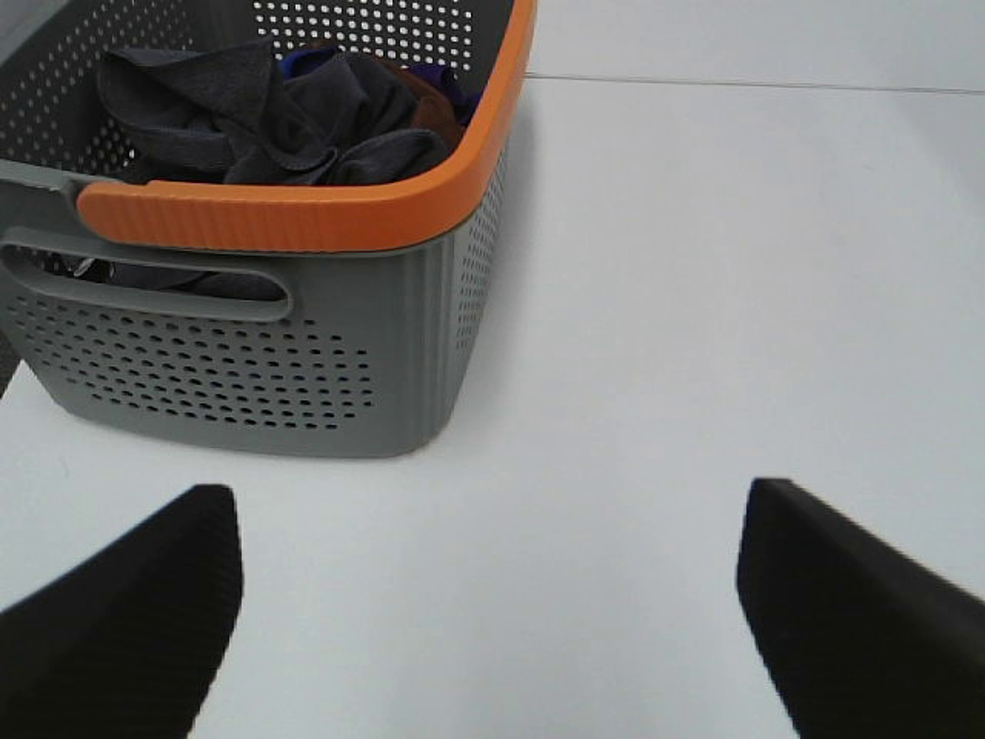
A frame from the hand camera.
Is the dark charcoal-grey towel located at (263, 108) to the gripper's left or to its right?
left

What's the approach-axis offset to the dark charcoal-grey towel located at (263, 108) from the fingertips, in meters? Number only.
0.348

